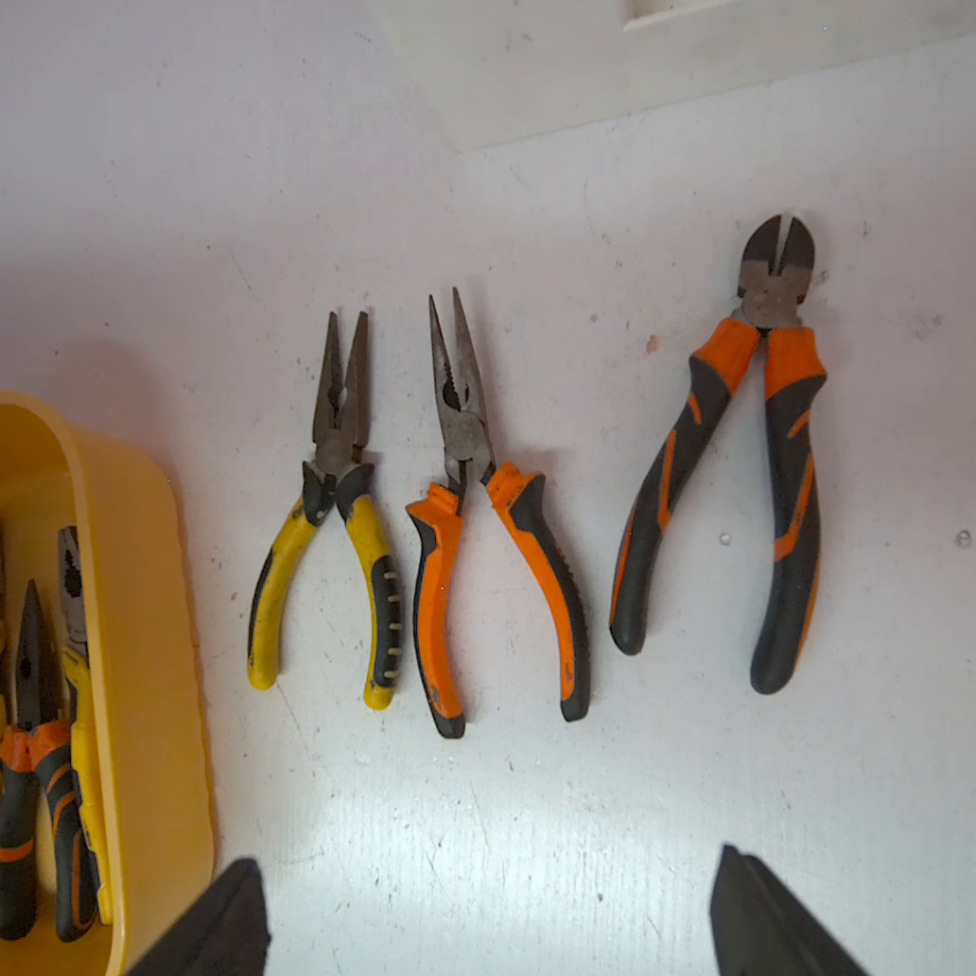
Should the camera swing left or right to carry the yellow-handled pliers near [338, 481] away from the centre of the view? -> Right
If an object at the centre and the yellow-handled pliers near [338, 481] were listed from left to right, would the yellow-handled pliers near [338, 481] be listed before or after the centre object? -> Before
